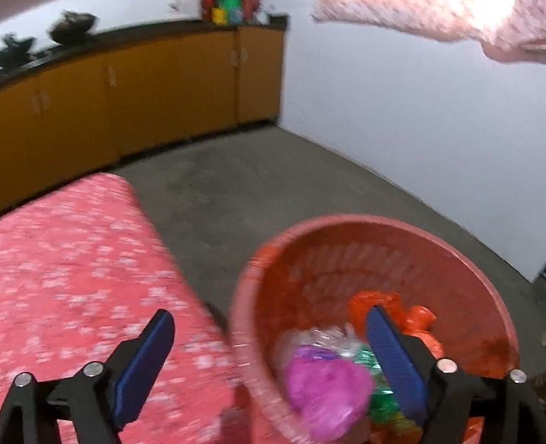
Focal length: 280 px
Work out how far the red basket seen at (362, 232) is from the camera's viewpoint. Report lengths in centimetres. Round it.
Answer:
32cm
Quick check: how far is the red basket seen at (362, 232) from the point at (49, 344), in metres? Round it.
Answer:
0.34m
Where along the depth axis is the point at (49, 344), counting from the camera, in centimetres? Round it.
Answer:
16cm
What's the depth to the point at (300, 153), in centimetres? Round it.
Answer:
165cm
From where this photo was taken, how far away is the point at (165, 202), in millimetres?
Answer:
1195mm
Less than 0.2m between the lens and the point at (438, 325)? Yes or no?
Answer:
No
